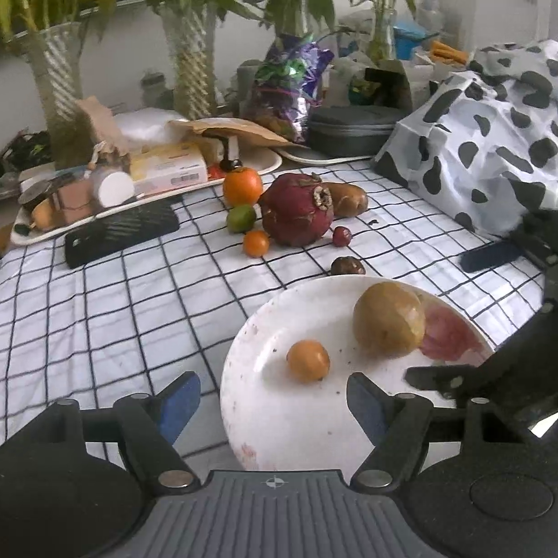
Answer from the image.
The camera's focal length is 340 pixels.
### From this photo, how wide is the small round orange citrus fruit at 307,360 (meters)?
0.029 meters.

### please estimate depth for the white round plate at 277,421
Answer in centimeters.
21.3 centimeters.

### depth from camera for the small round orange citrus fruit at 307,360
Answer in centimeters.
22.4 centimeters.

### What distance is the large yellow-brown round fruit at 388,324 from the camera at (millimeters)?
215 millimeters.

